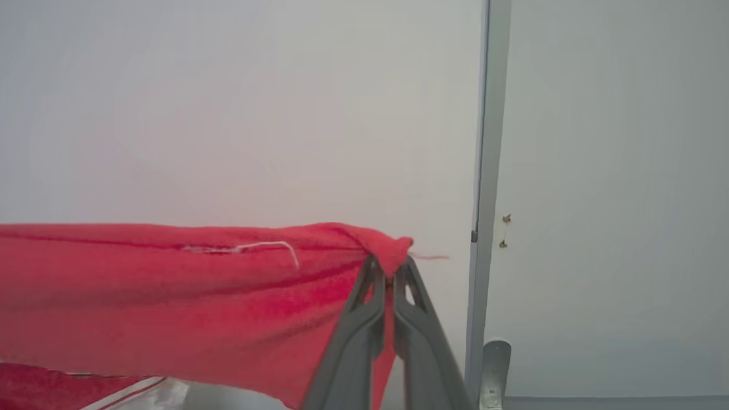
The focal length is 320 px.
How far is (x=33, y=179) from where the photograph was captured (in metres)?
0.439

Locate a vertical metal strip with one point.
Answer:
(488, 133)

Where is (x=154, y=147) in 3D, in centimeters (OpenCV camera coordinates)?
(-26.2, -7.1, 41.9)

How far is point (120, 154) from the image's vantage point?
42.5 centimetres

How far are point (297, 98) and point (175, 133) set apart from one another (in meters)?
0.159

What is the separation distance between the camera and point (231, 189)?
1.412 ft

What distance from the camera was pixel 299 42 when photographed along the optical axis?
375 mm

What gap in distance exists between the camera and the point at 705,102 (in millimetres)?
394

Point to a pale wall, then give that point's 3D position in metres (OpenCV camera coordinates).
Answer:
[622, 166], at (0.361, -0.054, 0.429)

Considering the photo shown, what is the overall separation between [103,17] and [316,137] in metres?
0.300

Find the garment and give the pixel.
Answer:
(162, 292)

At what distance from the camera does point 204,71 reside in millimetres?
395

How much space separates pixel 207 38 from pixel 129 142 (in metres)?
0.164

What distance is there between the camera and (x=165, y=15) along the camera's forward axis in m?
0.393

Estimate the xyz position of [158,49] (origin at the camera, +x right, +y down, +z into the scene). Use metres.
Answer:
(-0.248, -0.188, 0.399)

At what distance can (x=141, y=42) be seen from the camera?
1.318 ft

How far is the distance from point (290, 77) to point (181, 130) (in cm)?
15.1
